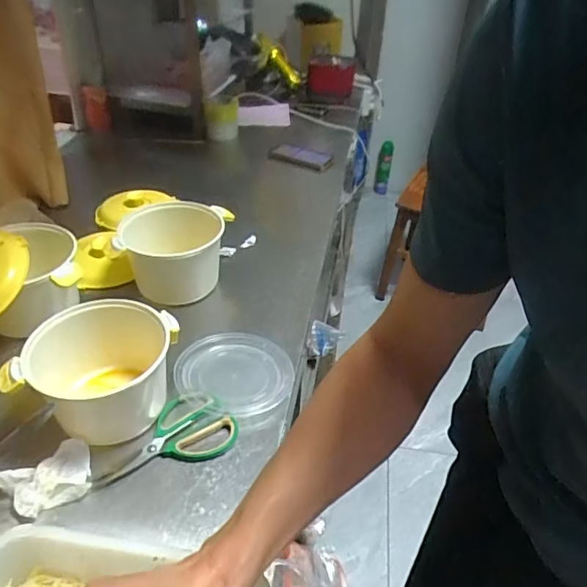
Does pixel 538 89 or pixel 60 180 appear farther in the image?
pixel 60 180

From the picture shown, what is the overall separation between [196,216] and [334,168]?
65.9 cm

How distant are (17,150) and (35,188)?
11.1cm

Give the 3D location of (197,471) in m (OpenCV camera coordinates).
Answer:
(-0.119, 0.221, 0.650)

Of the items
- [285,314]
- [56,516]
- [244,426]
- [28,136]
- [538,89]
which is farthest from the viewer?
[28,136]

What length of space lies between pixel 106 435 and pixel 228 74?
4.218 ft

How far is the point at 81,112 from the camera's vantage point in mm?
1512

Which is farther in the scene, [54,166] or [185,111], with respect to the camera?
[185,111]

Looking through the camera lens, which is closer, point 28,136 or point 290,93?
point 28,136

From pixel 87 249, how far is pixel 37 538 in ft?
1.946

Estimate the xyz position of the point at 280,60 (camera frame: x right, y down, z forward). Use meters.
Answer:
(-0.045, -0.821, 1.844)

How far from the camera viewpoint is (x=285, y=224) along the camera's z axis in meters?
1.524

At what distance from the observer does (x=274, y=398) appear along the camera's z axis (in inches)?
28.78

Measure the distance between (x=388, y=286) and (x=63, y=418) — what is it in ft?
5.608

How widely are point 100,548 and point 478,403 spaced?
17.54 inches

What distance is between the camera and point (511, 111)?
0.269m

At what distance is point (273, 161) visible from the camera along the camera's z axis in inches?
52.82

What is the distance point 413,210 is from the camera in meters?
1.966

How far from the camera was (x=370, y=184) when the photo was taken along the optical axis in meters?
2.736

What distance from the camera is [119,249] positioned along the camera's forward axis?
83.2 centimetres

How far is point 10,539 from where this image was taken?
0.498 metres

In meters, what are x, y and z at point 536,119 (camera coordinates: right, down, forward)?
(0.126, -0.090, 0.270)

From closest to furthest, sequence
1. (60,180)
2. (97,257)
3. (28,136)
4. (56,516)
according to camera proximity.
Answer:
(56,516), (97,257), (28,136), (60,180)
